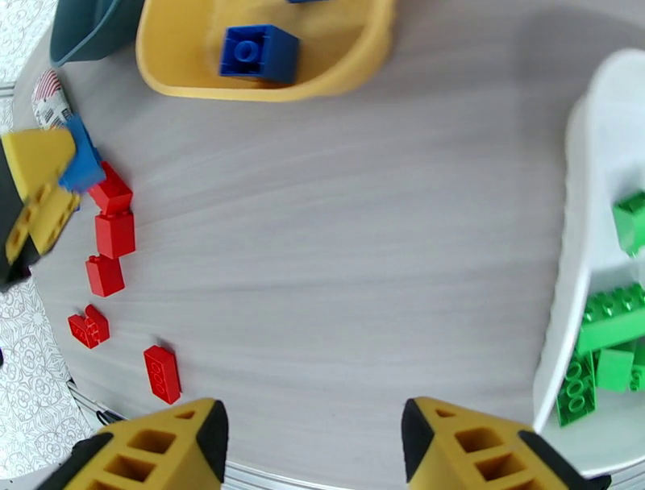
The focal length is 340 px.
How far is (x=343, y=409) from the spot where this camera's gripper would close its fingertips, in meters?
0.19

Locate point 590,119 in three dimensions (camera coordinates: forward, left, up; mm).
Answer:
(91, -106, 51)

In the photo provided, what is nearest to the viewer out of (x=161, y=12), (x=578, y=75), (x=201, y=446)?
(x=201, y=446)

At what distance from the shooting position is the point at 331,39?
0.18m

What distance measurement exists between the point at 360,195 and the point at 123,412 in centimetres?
53.6

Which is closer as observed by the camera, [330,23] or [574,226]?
[574,226]

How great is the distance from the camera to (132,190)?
289 mm

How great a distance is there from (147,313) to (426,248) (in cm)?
29.1

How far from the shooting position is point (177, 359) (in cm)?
32.6

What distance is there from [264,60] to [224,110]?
0.08 meters

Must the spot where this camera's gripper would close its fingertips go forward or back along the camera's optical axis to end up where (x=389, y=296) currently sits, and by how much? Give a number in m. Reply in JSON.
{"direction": "forward", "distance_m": 0.127}

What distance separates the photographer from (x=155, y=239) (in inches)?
11.44

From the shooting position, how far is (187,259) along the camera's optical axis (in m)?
0.28

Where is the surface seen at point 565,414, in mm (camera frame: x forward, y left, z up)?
(165, -173, -117)

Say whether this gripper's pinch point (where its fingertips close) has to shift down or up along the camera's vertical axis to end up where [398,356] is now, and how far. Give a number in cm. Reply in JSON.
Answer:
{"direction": "down", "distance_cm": 2.6}

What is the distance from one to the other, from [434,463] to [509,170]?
0.534ft

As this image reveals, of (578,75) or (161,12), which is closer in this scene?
(578,75)

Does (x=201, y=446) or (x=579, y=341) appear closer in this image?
(x=201, y=446)

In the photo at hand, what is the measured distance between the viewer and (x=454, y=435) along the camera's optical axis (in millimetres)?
66

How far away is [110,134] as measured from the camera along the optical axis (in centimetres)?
28.6

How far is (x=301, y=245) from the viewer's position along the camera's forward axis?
232 millimetres

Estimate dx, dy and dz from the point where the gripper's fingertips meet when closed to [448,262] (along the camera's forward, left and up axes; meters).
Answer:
(0.106, -0.075, 0.040)

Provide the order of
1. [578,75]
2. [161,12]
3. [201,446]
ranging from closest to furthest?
[201,446] → [578,75] → [161,12]

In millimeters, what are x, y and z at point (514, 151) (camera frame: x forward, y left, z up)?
(164, -110, 55)

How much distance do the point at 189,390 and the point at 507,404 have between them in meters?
0.32

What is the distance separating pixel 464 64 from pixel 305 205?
0.14 metres

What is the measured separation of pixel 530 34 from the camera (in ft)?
0.45
